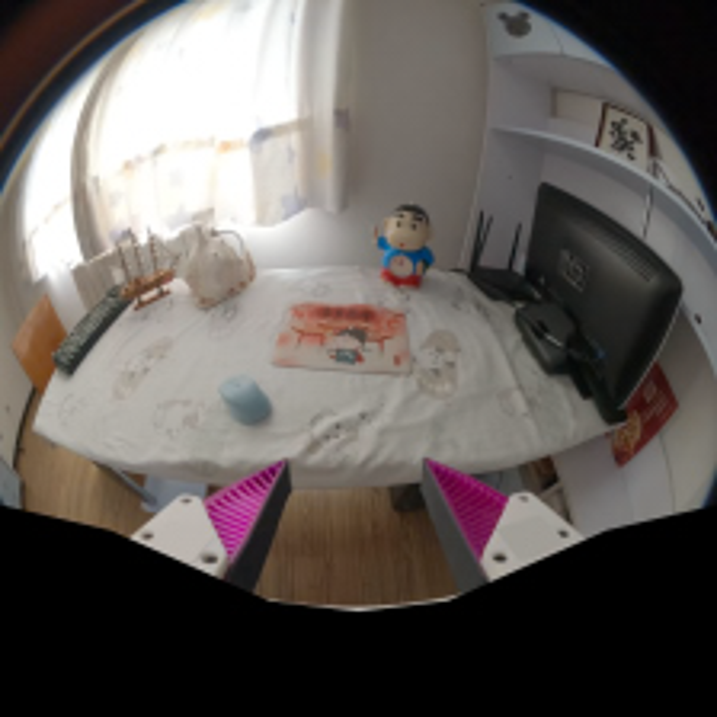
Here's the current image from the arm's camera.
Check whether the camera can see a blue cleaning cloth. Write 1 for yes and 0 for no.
0
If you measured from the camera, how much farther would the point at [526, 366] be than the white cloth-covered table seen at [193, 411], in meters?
0.137 m.
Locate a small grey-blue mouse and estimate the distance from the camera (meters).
[248, 404], 0.400 m
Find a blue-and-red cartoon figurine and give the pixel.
[404, 244]
